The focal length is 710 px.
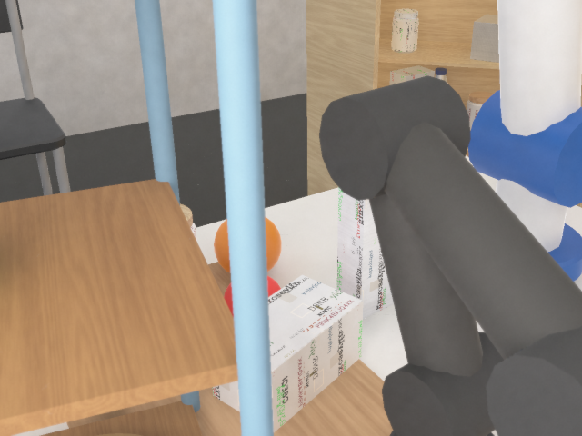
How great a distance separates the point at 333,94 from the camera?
1.757 meters

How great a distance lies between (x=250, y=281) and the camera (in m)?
0.314

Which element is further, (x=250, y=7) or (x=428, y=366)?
(x=428, y=366)

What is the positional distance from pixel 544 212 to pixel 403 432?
1.242 feet

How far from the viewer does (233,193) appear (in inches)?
11.62

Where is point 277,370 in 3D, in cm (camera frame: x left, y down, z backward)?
(1.1, 12.8, -59.2)

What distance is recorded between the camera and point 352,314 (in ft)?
2.188

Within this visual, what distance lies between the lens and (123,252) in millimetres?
440

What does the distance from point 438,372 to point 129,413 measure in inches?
11.37

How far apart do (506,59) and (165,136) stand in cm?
39.1

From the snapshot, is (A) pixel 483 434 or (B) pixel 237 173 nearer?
(B) pixel 237 173

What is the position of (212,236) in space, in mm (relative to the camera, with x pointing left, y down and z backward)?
(105, 25, -942)

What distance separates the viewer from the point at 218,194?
8.513 ft

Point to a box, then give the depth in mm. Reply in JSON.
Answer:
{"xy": [306, 344], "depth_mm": 617}

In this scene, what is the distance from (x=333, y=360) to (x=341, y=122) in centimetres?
27.3

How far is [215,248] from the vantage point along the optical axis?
2.696ft

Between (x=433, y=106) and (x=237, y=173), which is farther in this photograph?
(x=433, y=106)

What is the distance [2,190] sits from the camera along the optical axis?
2.663 meters
